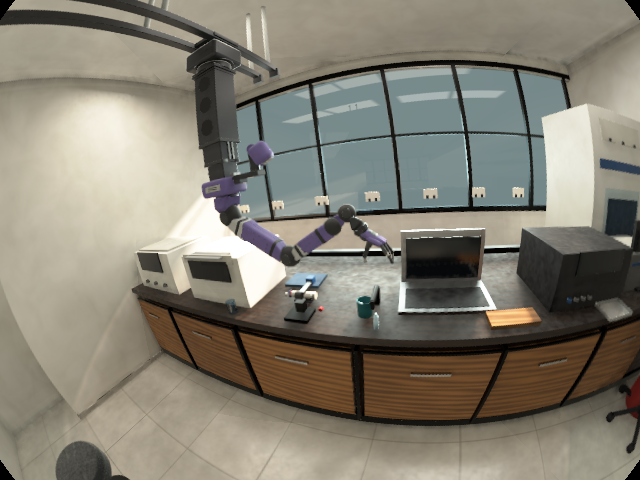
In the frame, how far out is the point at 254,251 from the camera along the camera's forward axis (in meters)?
1.468

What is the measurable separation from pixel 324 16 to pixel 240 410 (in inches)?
138.19

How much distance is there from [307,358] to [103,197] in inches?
92.99

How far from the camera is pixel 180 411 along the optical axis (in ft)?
4.473

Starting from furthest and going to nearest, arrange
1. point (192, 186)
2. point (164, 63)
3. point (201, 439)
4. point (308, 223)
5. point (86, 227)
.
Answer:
point (308, 223), point (192, 186), point (164, 63), point (86, 227), point (201, 439)

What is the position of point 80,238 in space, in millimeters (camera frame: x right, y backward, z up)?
(-2211, -1347, 14)

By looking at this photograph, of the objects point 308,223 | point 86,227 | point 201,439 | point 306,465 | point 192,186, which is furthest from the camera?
point 308,223

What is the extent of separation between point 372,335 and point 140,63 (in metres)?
3.089

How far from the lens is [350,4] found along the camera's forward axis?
4.235ft

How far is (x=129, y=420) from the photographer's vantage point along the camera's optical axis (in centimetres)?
111.9

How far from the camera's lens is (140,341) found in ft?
6.139

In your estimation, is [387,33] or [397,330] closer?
[397,330]

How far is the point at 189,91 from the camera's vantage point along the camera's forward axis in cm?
246.4

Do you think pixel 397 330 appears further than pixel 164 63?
No

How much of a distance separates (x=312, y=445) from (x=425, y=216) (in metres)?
2.742

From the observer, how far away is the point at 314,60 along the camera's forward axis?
7.899 ft

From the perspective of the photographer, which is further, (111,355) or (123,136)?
(123,136)

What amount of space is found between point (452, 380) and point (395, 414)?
48.0 cm

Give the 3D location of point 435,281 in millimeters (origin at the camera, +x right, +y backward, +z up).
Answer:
(736, -1352, -265)

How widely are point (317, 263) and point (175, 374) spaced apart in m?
1.891

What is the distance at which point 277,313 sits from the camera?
4.326 feet

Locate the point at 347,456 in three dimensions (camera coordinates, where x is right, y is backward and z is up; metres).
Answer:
(0.174, -1.025, -1.372)

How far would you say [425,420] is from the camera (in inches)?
43.12
